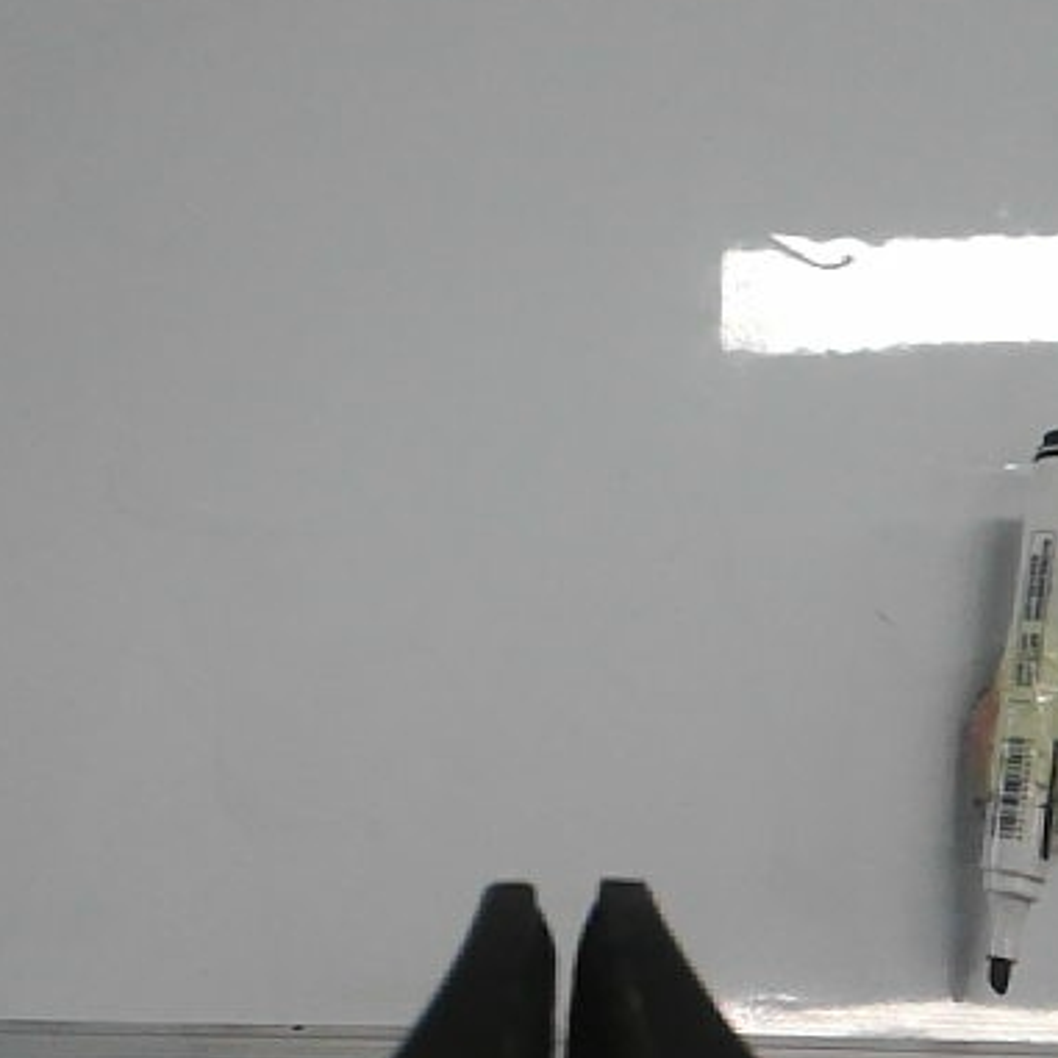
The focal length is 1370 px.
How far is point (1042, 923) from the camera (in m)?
0.33
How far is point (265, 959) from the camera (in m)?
0.33
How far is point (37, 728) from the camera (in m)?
0.35
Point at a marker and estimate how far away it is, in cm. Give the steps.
Location: (1037, 715)
Edge pixels: (1029, 910), (1038, 451)
Size in the image = √((1038 - 1029)² + (910 - 451)²) = 459 px
Real size ≈ 11.5 cm
Depth = focal length × real size / size in the image = 1370 × 11.5 / 459 = 34.3 cm
